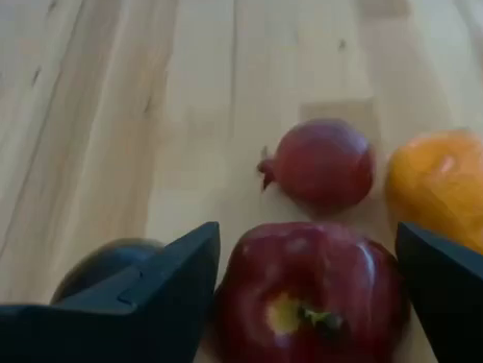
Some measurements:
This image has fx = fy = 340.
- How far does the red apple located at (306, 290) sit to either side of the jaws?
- left 4 mm
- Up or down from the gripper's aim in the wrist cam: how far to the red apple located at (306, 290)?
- down 4 mm
